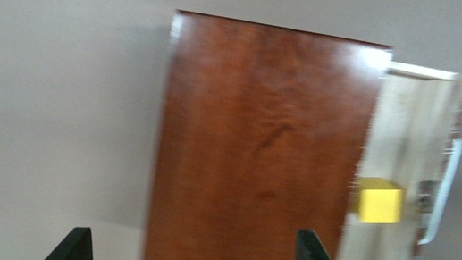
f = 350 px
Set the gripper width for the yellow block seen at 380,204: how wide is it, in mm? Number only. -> 60
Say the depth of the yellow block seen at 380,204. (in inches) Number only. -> 18.9
